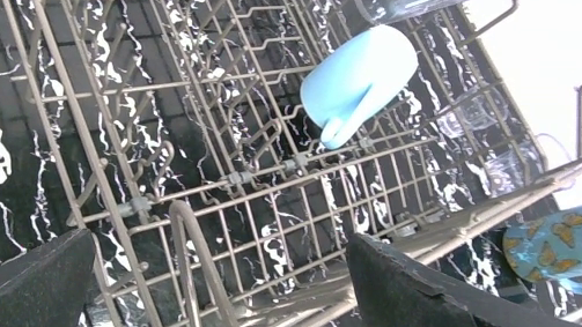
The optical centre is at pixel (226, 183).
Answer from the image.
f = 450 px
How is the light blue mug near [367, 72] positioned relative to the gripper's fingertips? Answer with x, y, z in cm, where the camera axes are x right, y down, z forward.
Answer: (13.7, -12.6, 28.2)
